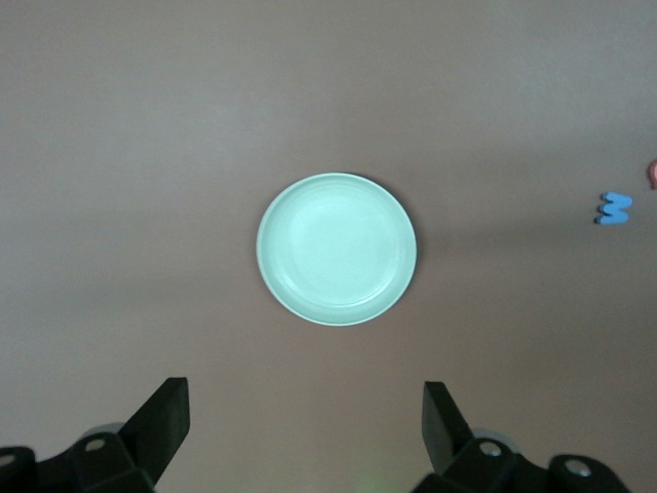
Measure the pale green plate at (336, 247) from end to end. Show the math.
Actual size ≈ 20.1 cm
Endpoints: (257, 249), (416, 249)
Size in pixels = 416 - 257 = 159 px
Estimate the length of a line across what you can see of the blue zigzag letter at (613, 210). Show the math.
Actual size ≈ 3.8 cm
Endpoints: (610, 224), (618, 193)
Size in pixels = sqrt((618 - 610)^2 + (224 - 193)^2) = 32 px
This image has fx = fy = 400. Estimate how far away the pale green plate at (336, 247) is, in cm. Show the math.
Depth = focal length * actual size / size in pixels = 400 * 20.1 / 159 = 50.6 cm
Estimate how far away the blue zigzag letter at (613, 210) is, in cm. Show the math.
Depth = focal length * actual size / size in pixels = 400 * 3.8 / 32 = 47.5 cm
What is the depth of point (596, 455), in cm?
57.9
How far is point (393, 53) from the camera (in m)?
0.461
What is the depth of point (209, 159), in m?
0.507
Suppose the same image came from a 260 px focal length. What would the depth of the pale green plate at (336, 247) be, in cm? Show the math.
Depth = focal length * actual size / size in pixels = 260 * 20.1 / 159 = 32.9 cm
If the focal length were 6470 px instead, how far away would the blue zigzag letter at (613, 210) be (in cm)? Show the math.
Depth = focal length * actual size / size in pixels = 6470 * 3.8 / 32 = 768.3 cm
